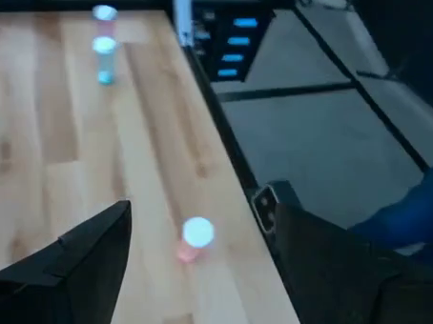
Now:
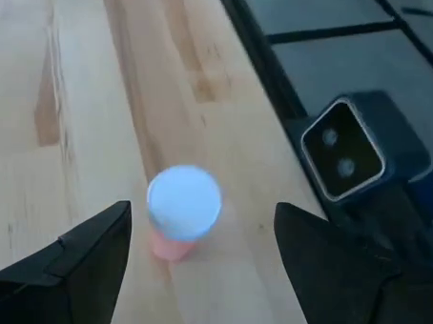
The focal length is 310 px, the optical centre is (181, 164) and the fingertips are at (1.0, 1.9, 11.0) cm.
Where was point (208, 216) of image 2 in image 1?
[209, 237]
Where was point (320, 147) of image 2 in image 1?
[261, 205]
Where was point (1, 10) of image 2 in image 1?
[84, 125]
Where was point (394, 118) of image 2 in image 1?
[292, 196]
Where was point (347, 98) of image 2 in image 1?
[270, 185]
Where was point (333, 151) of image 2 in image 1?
[265, 208]
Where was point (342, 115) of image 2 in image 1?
[269, 192]
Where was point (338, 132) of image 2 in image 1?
[267, 200]
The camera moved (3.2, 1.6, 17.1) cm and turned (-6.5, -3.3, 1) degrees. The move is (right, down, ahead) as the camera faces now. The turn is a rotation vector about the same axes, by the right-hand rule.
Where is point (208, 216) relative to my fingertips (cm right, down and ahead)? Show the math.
Match in image 1: (209, 237)
Lens distortion: small, but there's too little parallax to triangulate reliably
Depth by eye ≈ 10.7 cm
Right of the camera = (x - centre x) · depth / focal length = (208 - 181) · 10.7 / 310 = 0.9 cm
Down from the camera = (y - centre y) · depth / focal length = (216 - 164) · 10.7 / 310 = 1.8 cm
From the fingertips = (right, down, depth) - fingertips = (0.9, 1.8, 10.7) - (1.0, 1.9, 11.0) = (-0.1, -0.1, -0.3) cm
Between the fingers? yes
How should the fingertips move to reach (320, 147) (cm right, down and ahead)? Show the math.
Match in image 1: (261, 205)
Lens distortion: small
Corrected for the turn = (261, 205) rotated by (6.5, 3.3, -1) degrees = (280, 168)
Shift in x = 280 - 320 = -40 px
Pixels from centre = 280 - 181 = 99 px
Depth = (focal length · move right - pixels from centre · move ahead) / shift = (310 · 3.2 - 99 · 17.1) / (-40) = (992 - 1692.9) / (-40) = -700.9 / (-40) = 17.5 cm
Right of the camera = (x - centre x) · depth / focal length = (320 - 181) · 17.5 / 310 = 7.8 cm
Down from the camera = (y - centre y) · depth / focal length = (147 - 164) · 17.5 / 310 = -1.0 cm
From the fingertips = (right, down, depth) - fingertips = (7.8, -1.0, 17.5) - (1.0, 1.9, 11.0) = (6.8, -2.9, 6.5) cm
Between the fingers? no
